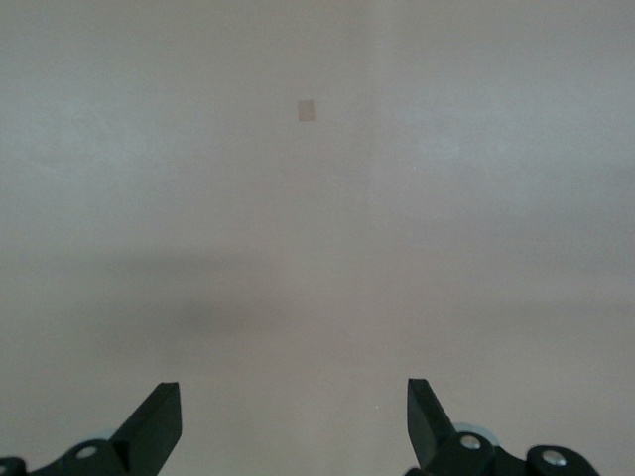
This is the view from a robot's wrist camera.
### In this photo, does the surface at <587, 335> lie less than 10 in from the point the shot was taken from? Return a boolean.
false

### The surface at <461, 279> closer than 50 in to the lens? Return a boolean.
true

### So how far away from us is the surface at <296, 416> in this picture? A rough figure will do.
24 in

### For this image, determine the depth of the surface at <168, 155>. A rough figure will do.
22 in

